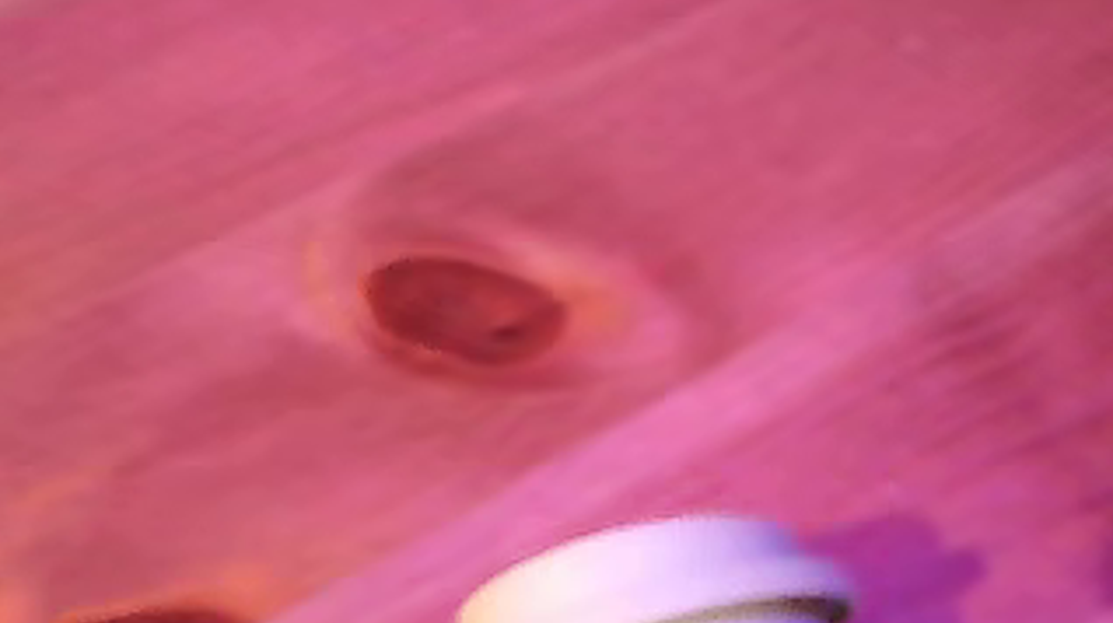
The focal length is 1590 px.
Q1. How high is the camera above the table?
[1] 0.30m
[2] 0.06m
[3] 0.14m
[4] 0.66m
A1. [3] 0.14m

